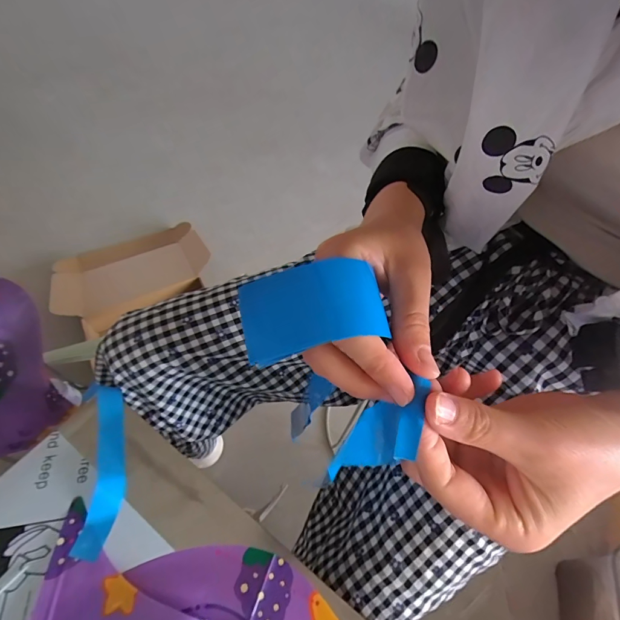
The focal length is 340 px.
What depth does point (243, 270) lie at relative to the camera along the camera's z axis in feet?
3.944

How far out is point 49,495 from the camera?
340 millimetres

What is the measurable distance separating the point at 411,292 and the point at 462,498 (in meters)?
0.099

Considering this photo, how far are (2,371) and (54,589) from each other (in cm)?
35.5

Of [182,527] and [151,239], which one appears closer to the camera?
[182,527]

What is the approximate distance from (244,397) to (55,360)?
2.084 feet

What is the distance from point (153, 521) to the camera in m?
0.335

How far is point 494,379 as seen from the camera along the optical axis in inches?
7.20

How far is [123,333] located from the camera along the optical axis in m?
0.391

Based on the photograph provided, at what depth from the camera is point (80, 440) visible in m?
0.375

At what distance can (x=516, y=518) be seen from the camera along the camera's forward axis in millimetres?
154

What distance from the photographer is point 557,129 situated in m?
0.187

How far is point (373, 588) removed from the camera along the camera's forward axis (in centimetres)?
35.2

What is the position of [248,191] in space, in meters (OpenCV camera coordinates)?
(-0.273, -0.523, 1.510)

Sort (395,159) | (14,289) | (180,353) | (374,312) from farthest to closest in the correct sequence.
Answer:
1. (14,289)
2. (180,353)
3. (395,159)
4. (374,312)

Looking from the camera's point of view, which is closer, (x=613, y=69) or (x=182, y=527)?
(x=613, y=69)

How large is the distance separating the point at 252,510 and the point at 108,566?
48.1 cm

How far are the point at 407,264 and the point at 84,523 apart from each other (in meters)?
0.384

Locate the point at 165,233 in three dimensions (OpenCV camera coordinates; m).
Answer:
(-0.539, -0.286, 1.280)

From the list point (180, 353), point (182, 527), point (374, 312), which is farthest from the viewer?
point (180, 353)

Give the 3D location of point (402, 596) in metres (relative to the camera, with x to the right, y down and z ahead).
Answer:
(0.094, 0.290, 0.347)

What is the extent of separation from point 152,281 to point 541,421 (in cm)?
136.0

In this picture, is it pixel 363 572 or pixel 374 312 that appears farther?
pixel 363 572
